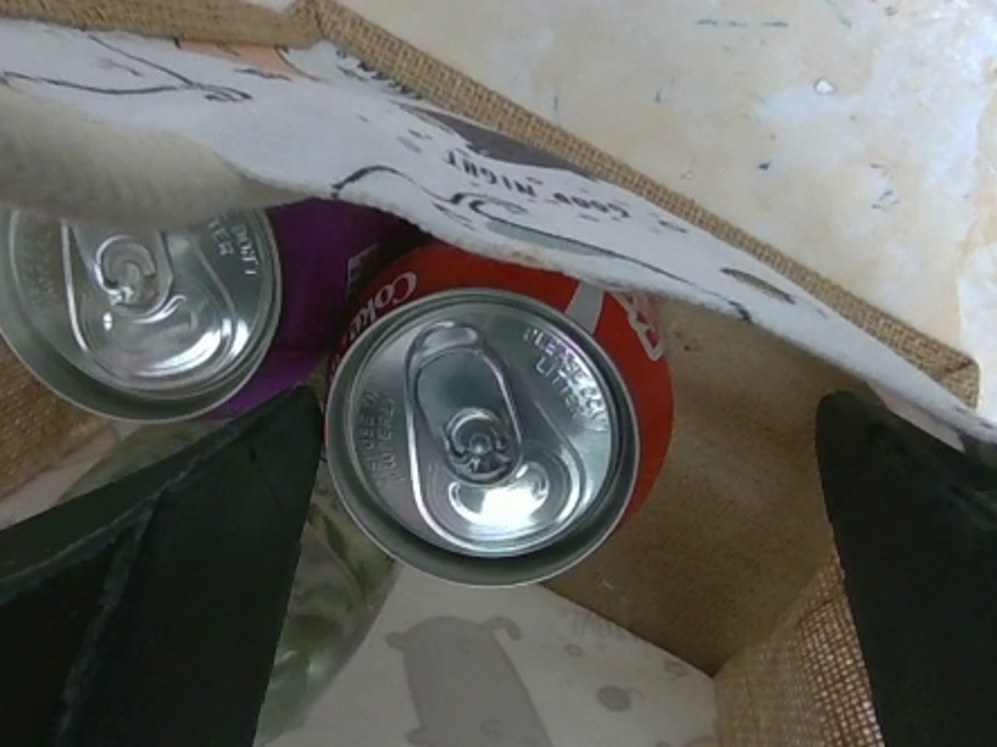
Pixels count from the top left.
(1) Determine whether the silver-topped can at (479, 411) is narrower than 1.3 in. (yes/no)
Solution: No
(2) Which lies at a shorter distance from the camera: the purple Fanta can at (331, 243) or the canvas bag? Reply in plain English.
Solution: The nearer one is the purple Fanta can.
